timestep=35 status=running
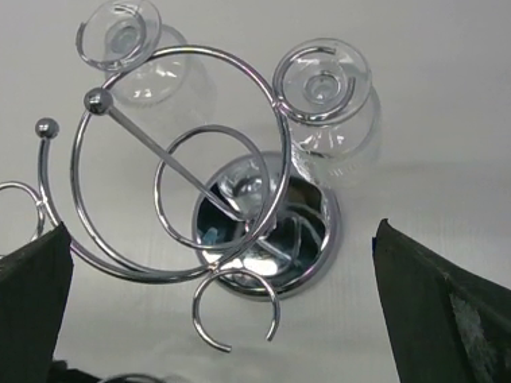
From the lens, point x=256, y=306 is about 51.2 centimetres away.
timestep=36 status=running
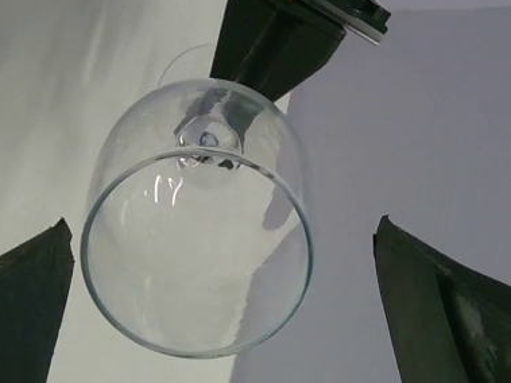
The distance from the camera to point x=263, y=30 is 24.6 centimetres.
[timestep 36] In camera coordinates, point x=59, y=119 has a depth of 33.9 centimetres.
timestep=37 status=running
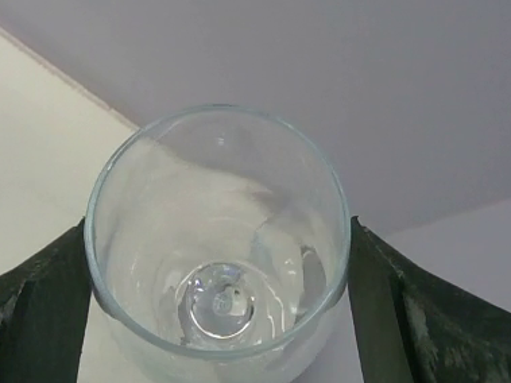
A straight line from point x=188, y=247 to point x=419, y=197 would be 39.9 centimetres long.
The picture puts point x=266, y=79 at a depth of 45.4 centimetres.
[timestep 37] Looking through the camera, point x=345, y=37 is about 40.2 centimetres away.
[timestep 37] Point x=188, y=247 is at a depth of 17.8 centimetres.
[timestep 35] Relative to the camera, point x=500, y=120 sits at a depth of 50.4 centimetres.
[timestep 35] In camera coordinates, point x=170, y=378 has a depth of 51.3 centimetres.
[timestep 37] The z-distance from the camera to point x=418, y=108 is 44.1 centimetres.
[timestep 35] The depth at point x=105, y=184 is 58.4 centimetres.
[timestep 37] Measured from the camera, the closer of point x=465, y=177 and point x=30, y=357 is point x=30, y=357.
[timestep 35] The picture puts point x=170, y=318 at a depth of 52.8 centimetres.
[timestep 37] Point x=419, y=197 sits 53.1 centimetres from the camera.
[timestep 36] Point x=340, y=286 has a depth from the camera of 68.3 centimetres.
